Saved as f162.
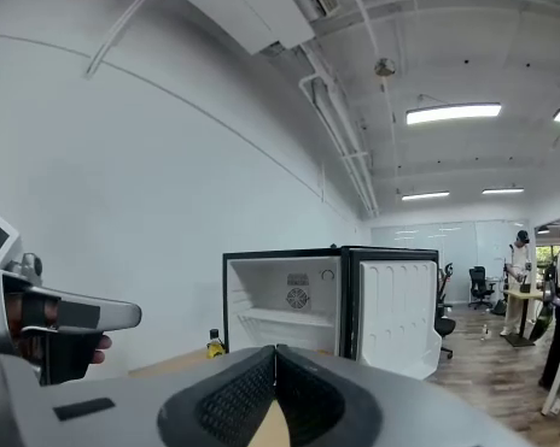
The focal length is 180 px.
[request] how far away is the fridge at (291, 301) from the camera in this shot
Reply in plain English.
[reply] The camera sees the fridge at (291, 301) at a depth of 0.66 m.
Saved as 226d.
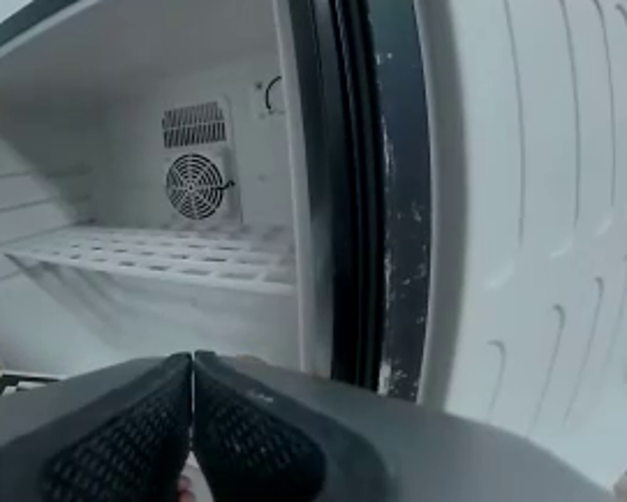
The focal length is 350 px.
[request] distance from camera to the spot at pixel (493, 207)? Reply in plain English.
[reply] The range from the camera to the spot at pixel (493, 207) is 0.14 m.
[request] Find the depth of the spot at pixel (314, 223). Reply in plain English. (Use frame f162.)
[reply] The estimated depth of the spot at pixel (314, 223) from the camera is 2.16 m.
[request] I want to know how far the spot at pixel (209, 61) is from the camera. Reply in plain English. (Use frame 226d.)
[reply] The camera sees the spot at pixel (209, 61) at a depth of 0.30 m.
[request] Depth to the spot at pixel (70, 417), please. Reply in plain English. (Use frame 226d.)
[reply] The spot at pixel (70, 417) has a depth from the camera of 0.07 m.
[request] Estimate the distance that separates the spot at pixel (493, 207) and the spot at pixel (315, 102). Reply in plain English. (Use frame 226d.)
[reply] Between the spot at pixel (493, 207) and the spot at pixel (315, 102), the distance is 0.09 m.
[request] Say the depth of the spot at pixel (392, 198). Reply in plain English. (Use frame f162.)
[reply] The camera's distance to the spot at pixel (392, 198) comes out to 4.48 m.
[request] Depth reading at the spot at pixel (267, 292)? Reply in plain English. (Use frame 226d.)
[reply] The spot at pixel (267, 292) has a depth from the camera of 0.22 m.
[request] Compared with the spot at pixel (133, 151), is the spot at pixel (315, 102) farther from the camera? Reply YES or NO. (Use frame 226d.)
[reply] NO
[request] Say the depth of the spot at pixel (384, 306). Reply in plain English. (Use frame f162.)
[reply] The depth at the spot at pixel (384, 306) is 0.41 m.
